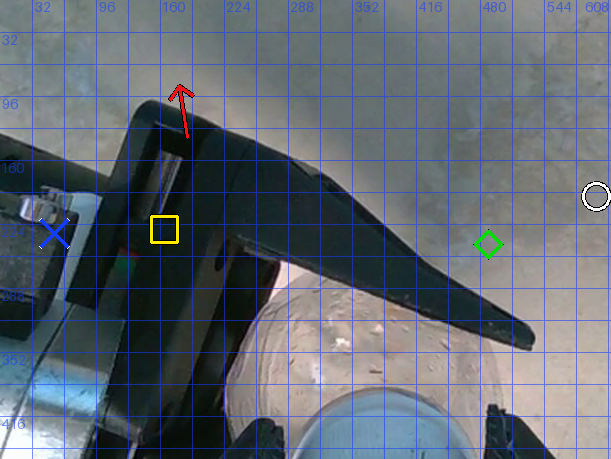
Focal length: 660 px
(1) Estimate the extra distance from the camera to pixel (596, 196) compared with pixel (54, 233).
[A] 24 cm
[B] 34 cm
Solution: A
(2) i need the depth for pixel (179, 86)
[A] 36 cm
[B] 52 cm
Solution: A
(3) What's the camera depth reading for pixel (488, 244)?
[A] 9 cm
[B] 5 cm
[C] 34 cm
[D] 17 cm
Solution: C
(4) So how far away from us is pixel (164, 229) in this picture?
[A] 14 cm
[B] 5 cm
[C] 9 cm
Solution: A
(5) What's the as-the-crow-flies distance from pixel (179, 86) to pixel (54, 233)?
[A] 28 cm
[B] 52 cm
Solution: A
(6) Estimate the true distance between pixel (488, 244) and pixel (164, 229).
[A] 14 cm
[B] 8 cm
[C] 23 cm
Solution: C
